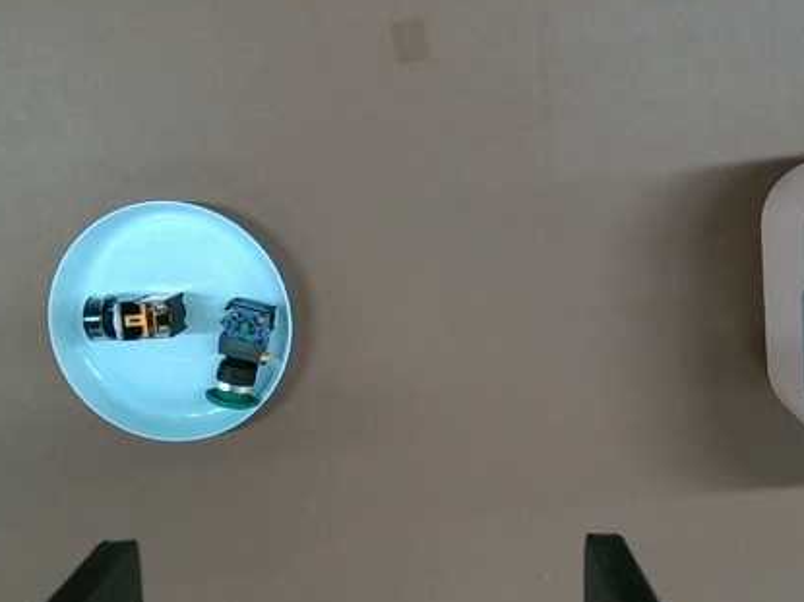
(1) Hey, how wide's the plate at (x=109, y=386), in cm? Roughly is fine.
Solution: around 18 cm
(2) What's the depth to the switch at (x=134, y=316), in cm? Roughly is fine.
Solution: around 54 cm
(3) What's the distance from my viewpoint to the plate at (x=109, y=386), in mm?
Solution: around 583 mm
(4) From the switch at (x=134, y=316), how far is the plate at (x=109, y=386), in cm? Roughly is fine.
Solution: around 8 cm
